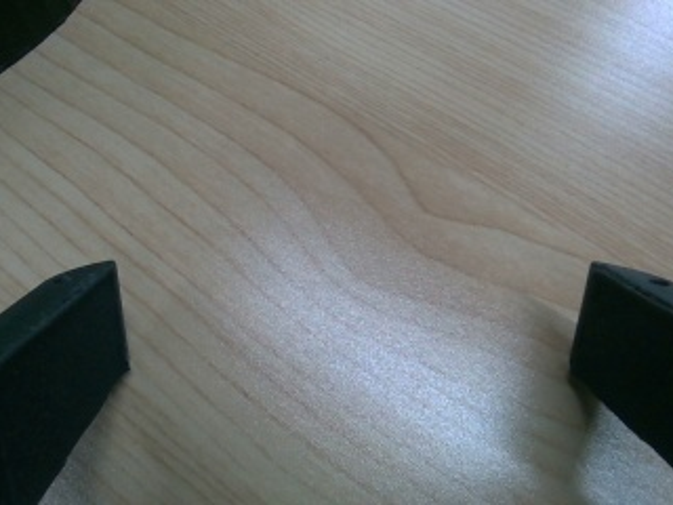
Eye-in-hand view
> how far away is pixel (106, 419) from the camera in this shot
Approximately 9.1 centimeters.
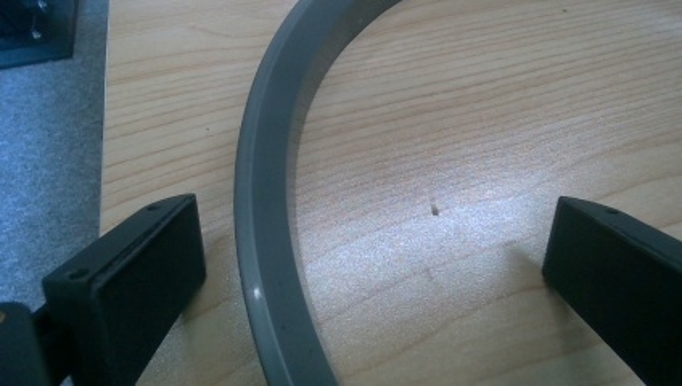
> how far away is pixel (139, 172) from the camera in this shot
Approximately 11.0 centimeters.
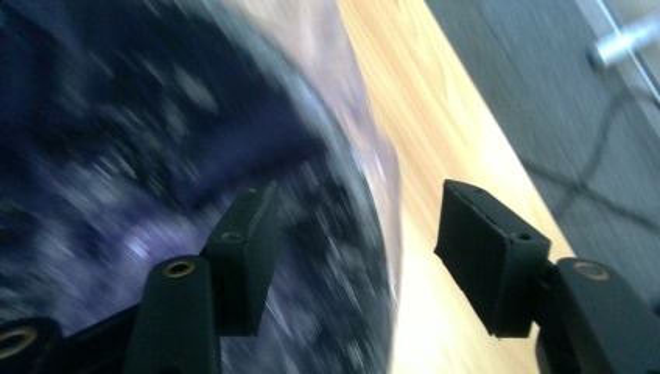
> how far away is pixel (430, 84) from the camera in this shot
Approximately 42.9 centimeters.
